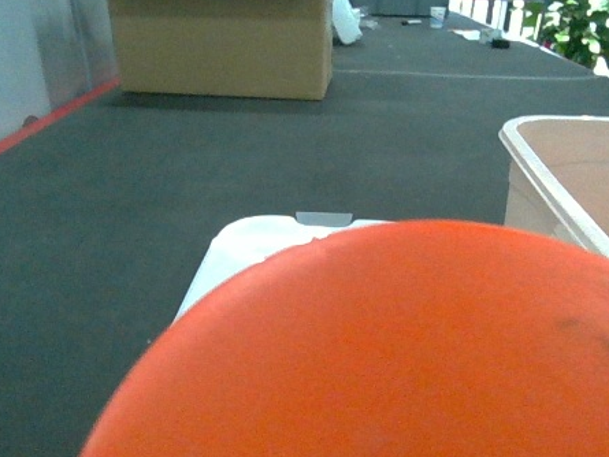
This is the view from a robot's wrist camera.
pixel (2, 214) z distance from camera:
70.5 centimetres
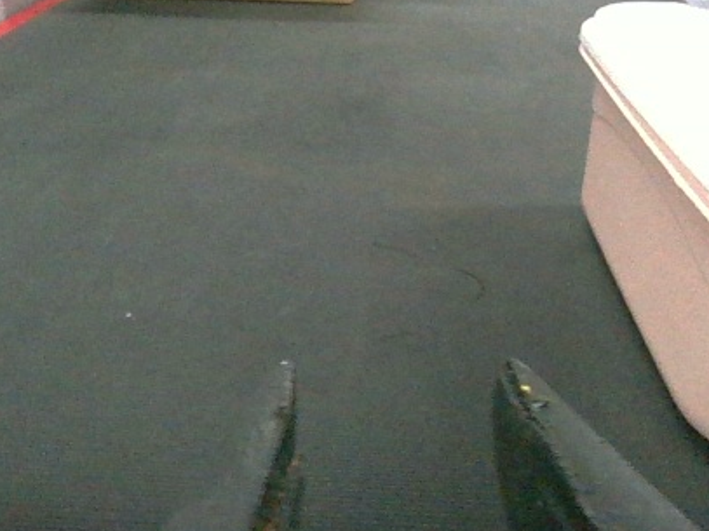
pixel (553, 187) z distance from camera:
63.2 centimetres
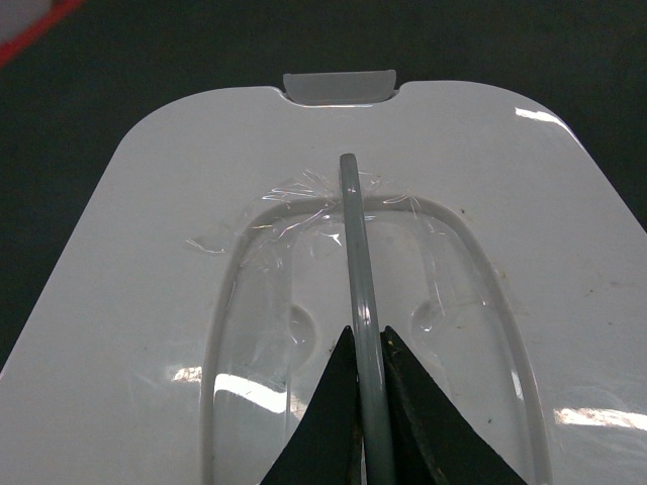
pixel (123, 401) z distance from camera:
12.2 centimetres
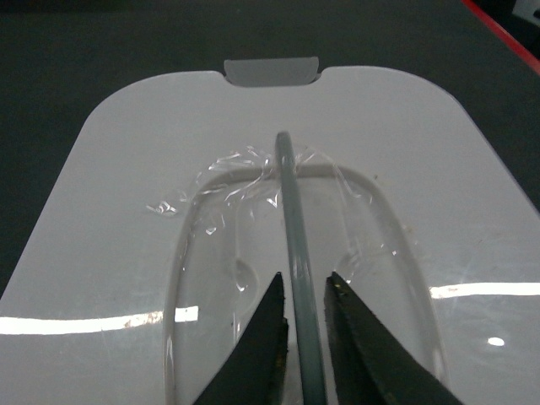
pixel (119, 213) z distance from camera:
14.6 centimetres
